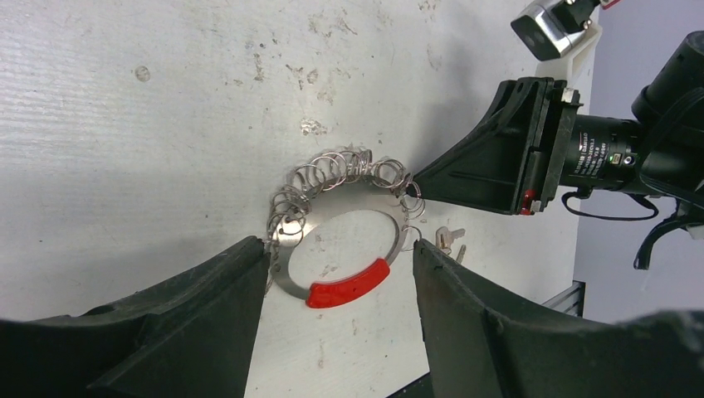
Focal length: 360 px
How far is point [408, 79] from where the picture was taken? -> 0.298 metres.
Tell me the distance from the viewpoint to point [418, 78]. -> Roughly 0.305 metres.
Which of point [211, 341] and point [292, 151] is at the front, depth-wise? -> Point [211, 341] is closest.
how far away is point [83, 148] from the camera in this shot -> 0.153 metres, roughly.
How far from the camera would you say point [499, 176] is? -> Roughly 0.271 metres.
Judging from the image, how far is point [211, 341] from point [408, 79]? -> Around 0.262 metres.
